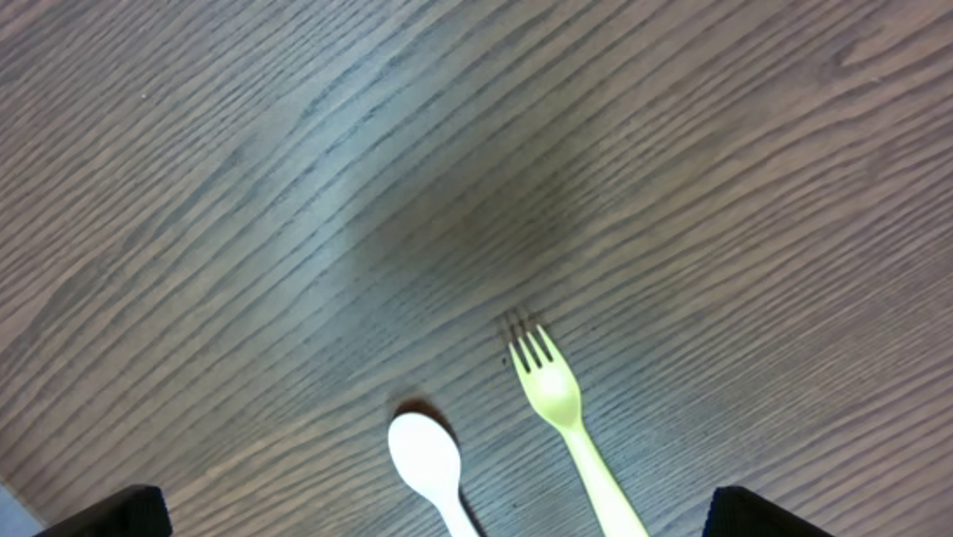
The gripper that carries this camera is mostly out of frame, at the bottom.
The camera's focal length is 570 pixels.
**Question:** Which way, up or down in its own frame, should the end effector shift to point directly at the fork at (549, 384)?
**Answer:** Down.

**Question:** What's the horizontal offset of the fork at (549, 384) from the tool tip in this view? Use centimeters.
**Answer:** 6.0 cm right.

